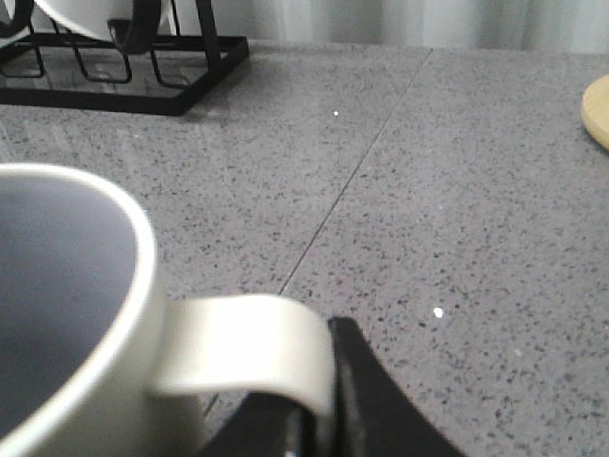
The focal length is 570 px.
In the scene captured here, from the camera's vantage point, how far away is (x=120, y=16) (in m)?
0.354

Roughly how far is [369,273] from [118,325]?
175 mm

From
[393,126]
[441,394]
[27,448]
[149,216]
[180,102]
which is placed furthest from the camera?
[180,102]

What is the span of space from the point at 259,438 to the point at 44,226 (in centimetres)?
6.2

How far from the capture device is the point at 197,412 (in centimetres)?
10.3

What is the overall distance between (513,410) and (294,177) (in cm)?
16.8

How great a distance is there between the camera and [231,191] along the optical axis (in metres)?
0.304

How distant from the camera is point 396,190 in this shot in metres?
0.293

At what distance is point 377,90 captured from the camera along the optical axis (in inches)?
15.72

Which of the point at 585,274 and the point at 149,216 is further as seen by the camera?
the point at 149,216

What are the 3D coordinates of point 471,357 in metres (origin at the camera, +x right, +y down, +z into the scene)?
(0.059, 0.045, 0.203)

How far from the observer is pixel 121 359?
0.073 metres

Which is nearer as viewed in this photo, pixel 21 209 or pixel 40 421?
pixel 40 421

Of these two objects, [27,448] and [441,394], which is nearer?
[27,448]

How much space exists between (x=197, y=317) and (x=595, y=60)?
425 mm

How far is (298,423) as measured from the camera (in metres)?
0.079

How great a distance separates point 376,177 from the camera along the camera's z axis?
11.98 inches

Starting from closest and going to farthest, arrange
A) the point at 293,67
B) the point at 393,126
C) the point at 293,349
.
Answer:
the point at 293,349
the point at 393,126
the point at 293,67

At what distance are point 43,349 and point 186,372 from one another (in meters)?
0.055

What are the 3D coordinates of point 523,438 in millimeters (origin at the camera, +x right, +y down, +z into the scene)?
(66, 63, 177)

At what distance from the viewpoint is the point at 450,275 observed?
0.238 meters

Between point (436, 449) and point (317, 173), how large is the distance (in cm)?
24.9

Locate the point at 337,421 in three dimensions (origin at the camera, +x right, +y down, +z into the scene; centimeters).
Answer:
(0.5, 2.9, 8.8)
